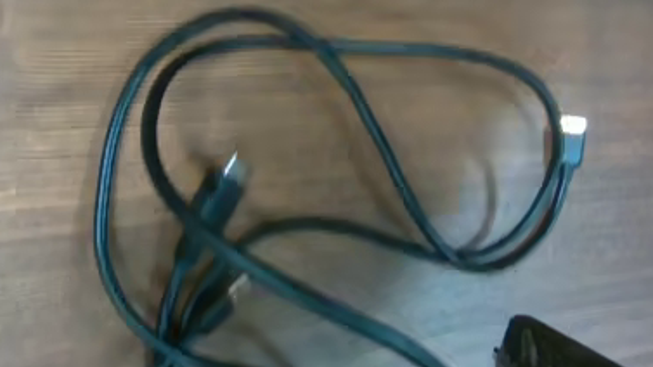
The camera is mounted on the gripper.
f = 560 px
Of the surface at (205,236) and the surface at (513,109), the one sitting further away is the surface at (513,109).
Of the surface at (581,149) and the surface at (58,277), the camera is closer to the surface at (58,277).
Relative to the camera, the surface at (582,73) sits at a depth of 36.1 cm.
The 3D distance between the surface at (581,149) and the surface at (582,73) comes to 4.6 cm.
